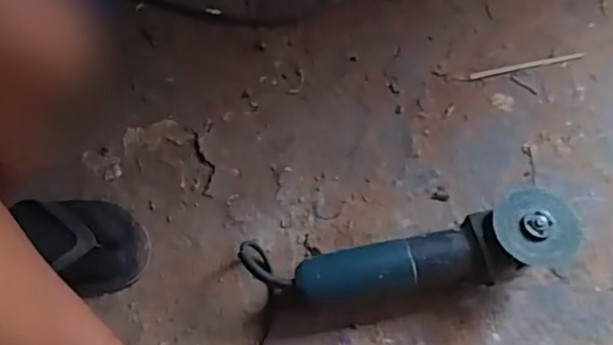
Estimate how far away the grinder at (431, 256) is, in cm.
61.0
